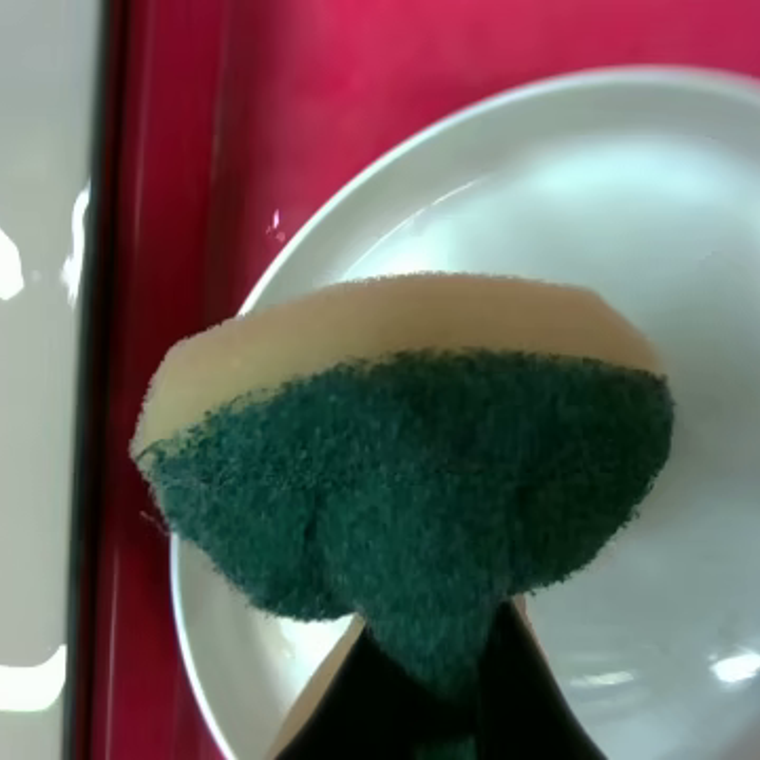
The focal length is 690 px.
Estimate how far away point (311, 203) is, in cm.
13.7
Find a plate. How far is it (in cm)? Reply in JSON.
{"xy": [674, 188], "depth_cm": 15.0}
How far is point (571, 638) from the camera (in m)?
0.167
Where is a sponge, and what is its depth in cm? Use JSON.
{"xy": [402, 435], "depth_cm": 6.6}
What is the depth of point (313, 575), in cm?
7.1
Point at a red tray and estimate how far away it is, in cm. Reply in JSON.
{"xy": [275, 85], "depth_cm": 13.1}
